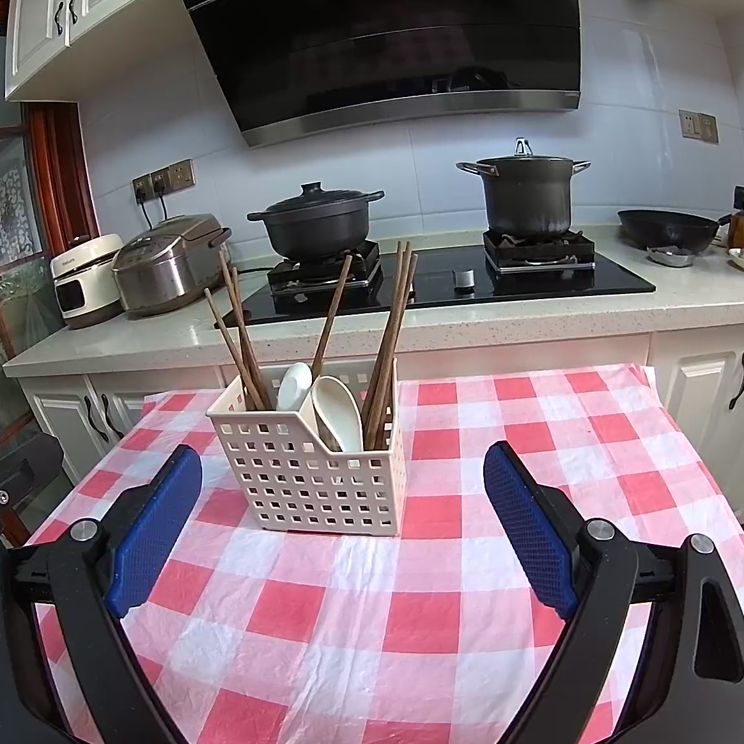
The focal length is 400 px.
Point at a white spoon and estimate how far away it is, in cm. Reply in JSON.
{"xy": [335, 406], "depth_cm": 33.5}
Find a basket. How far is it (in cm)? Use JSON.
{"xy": [296, 484], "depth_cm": 32.6}
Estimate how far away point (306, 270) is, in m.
0.807
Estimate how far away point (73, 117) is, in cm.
106.5
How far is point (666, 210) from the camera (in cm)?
86.5
